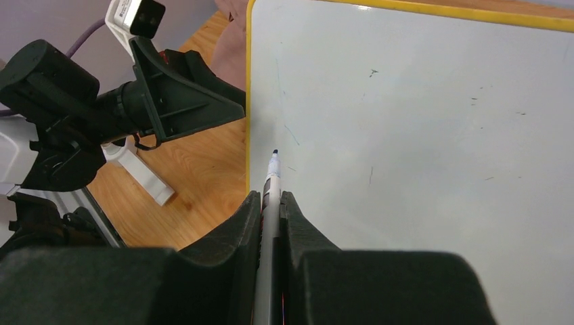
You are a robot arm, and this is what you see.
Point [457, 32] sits 179 millimetres from the camera.
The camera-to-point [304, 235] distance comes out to 89 millimetres.
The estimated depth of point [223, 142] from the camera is 511 millimetres.
